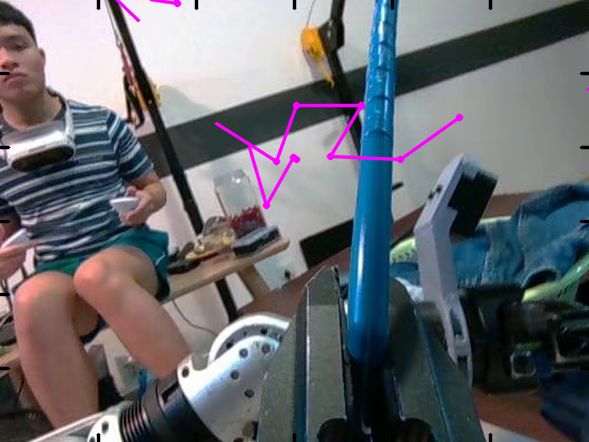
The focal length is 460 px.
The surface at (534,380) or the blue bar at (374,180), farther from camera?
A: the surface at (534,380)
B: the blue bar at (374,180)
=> A
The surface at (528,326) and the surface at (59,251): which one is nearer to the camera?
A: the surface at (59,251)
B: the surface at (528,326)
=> B
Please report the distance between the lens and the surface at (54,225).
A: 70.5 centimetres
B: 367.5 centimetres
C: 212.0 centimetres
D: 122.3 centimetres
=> D
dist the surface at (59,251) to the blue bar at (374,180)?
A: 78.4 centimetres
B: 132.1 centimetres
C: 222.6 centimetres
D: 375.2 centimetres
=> B
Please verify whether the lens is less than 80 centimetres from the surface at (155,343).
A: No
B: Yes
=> A
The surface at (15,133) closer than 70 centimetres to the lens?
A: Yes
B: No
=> B
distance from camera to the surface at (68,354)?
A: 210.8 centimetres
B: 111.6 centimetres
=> B
